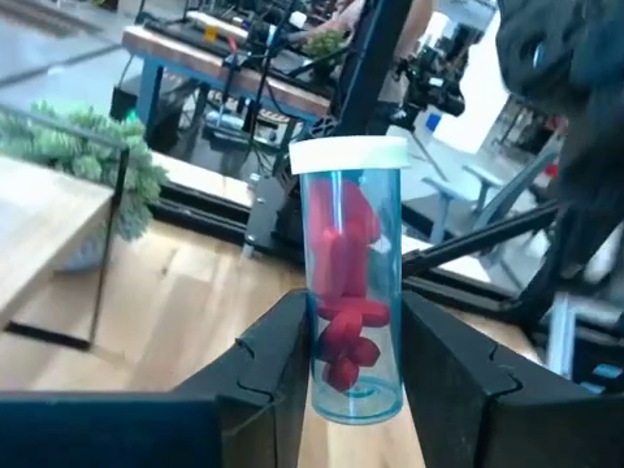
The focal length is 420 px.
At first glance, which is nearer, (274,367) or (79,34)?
(274,367)

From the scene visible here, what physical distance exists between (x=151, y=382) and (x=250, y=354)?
30.6cm

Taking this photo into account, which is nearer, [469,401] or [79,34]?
[469,401]

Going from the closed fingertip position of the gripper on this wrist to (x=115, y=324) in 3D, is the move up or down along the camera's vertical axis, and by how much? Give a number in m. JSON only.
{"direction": "down", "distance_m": 0.059}

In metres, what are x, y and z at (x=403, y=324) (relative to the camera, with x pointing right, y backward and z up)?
(0.021, -0.094, -0.020)

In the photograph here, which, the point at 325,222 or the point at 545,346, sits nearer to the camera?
the point at 325,222

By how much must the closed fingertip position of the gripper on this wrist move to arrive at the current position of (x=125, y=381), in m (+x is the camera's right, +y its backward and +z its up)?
(-0.158, -0.219, -0.095)

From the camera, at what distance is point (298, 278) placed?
525mm

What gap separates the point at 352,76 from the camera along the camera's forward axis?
1.465 ft

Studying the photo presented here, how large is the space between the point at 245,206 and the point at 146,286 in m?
0.208

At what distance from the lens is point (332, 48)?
1.682 m

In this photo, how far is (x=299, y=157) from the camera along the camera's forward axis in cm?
9.3

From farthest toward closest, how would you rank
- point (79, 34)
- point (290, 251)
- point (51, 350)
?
1. point (79, 34)
2. point (290, 251)
3. point (51, 350)

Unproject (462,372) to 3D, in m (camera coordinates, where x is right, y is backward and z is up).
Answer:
(0.024, -0.067, -0.022)

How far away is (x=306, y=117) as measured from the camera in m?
1.635

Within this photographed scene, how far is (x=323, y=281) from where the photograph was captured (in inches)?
3.70

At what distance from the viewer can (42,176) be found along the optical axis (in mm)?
259

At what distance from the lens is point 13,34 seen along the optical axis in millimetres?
3305

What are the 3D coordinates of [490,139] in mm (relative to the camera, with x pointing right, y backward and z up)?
(1945, -4533, 1026)

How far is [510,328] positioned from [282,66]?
4.415ft

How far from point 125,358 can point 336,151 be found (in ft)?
1.060

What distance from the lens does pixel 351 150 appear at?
3.46 inches

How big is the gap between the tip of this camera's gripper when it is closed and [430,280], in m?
0.536

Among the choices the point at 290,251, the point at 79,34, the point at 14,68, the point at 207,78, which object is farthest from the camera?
the point at 79,34

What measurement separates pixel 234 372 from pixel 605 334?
76.2 cm

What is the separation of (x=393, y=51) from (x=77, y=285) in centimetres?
38.5

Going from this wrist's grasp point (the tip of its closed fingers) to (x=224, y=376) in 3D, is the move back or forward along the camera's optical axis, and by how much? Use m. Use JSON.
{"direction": "back", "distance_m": 0.047}
